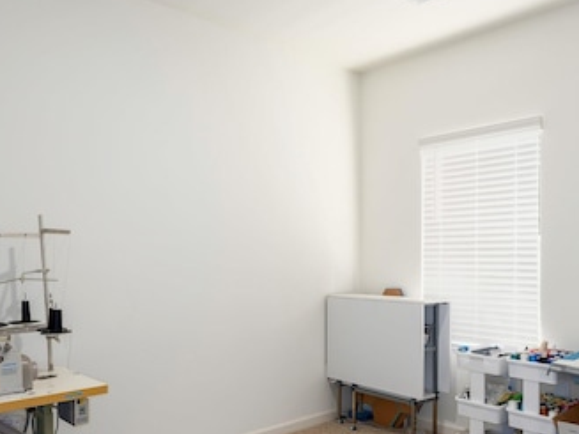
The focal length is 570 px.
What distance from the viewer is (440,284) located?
4.15 meters

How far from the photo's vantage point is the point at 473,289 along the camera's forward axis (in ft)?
12.9

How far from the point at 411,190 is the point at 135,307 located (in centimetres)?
222

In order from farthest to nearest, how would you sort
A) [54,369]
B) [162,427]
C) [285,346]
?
[285,346], [162,427], [54,369]

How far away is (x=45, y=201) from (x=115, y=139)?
21.6 inches

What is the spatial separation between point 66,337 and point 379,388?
2.12 meters

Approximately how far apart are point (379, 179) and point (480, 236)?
3.41 feet

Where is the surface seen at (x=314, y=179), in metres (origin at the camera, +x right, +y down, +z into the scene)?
(0.21, -0.28, 4.47)

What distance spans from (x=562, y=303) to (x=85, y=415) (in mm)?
2796

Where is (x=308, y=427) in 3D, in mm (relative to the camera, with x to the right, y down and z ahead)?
(156, 1627, 4218)

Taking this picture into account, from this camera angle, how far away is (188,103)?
12.5 feet

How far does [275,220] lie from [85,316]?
1497 millimetres

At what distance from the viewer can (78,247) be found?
10.8 feet

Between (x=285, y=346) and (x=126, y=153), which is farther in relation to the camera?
(x=285, y=346)

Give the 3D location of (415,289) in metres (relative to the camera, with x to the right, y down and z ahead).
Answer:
(0.99, 0.57, 4.32)

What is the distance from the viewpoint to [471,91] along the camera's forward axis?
4015 mm

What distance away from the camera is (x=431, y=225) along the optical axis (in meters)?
4.24

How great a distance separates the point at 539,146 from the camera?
361 centimetres

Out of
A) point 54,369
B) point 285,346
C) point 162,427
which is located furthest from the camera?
point 285,346

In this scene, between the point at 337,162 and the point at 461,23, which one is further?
the point at 337,162

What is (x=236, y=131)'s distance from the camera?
4.02m

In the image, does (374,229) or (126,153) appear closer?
(126,153)

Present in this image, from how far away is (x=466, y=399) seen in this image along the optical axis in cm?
345
